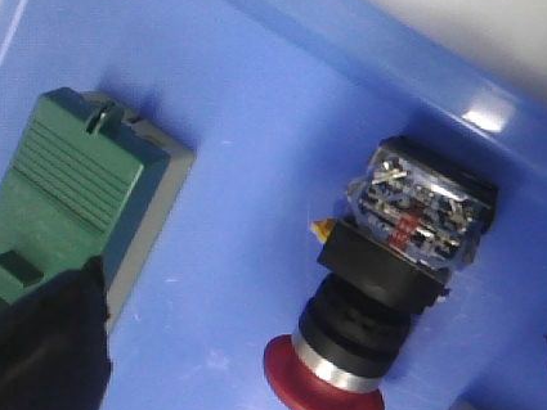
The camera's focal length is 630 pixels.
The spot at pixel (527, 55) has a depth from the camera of 16.8 cm.
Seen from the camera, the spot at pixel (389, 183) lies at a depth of 16.0 cm.
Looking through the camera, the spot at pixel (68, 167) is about 20.0 cm away.
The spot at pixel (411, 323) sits 19.5 cm from the camera.
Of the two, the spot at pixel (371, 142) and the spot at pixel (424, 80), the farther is the spot at pixel (371, 142).
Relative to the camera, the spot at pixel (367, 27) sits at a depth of 15.6 cm.
